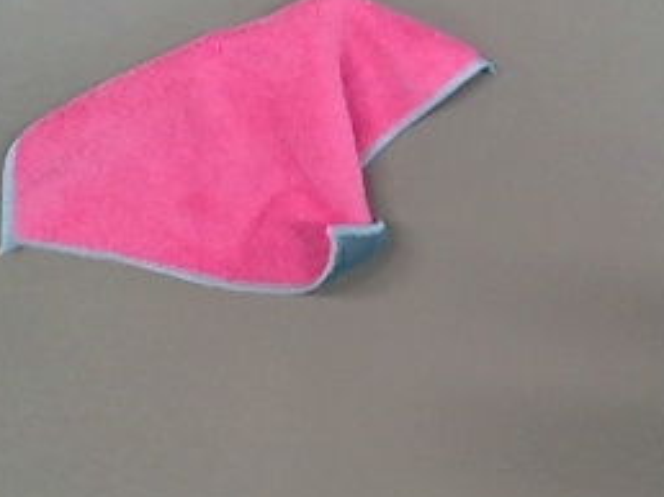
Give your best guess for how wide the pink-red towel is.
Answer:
15.3 centimetres
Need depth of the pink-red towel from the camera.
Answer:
56.4 centimetres
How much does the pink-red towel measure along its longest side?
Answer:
26.6 centimetres
